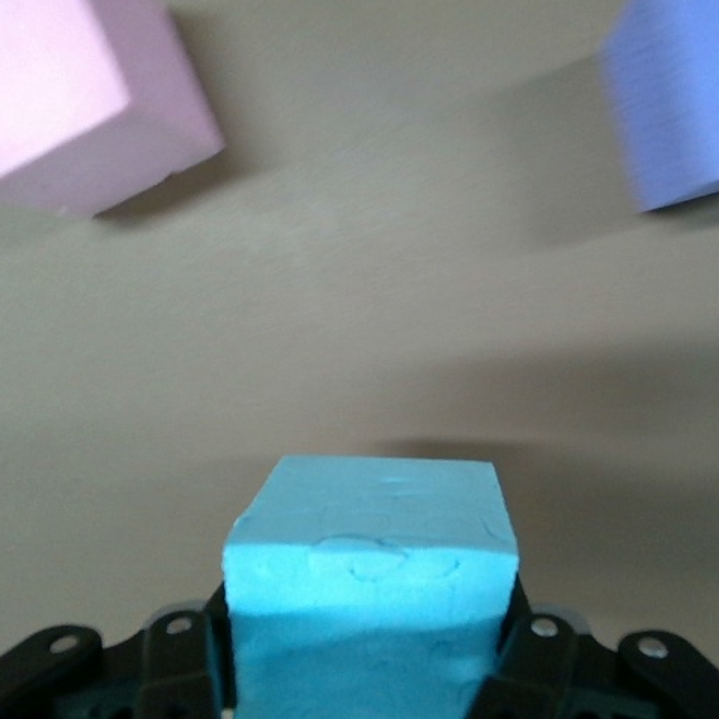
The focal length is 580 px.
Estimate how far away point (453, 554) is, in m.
0.121
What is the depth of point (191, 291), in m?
0.244
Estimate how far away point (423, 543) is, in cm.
12.3
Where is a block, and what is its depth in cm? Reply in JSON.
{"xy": [372, 567], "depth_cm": 12.1}
